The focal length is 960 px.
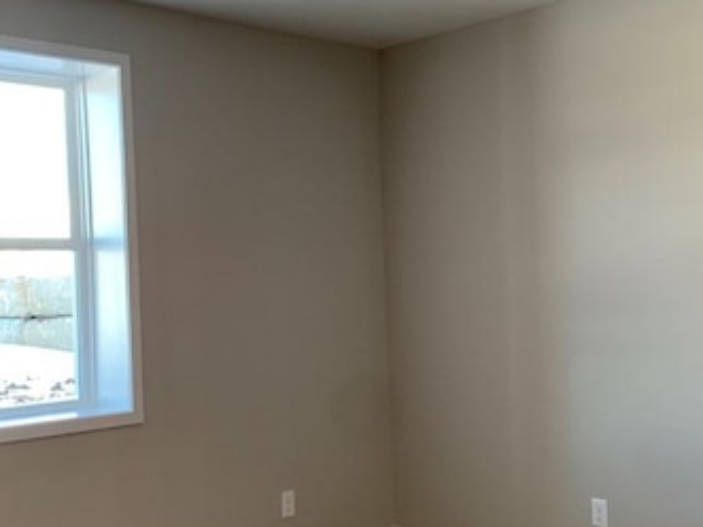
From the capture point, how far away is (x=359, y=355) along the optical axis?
4673 millimetres

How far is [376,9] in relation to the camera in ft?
13.4

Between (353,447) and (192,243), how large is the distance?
1.32 meters

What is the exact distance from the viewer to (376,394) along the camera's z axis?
15.6 feet

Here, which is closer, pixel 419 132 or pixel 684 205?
pixel 684 205

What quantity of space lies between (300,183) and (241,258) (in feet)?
1.62

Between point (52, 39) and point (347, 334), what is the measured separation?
74.9 inches

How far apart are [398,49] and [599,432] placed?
2.05 m

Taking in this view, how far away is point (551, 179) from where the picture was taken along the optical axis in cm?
416

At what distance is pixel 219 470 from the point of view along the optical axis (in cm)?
405

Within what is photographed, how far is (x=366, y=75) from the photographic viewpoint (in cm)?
478

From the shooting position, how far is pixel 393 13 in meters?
4.16

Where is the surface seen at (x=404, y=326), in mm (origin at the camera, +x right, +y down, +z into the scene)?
(259, 310, 4734)

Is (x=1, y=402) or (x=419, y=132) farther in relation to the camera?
(x=419, y=132)

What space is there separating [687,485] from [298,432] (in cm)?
166

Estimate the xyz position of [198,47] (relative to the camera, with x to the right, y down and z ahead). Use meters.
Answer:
(-0.64, -0.90, 4.07)

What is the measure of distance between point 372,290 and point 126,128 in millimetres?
1533

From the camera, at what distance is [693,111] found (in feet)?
12.3

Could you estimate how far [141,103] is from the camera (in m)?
3.86

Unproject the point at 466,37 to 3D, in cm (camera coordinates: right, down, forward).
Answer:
(52, -102, 445)
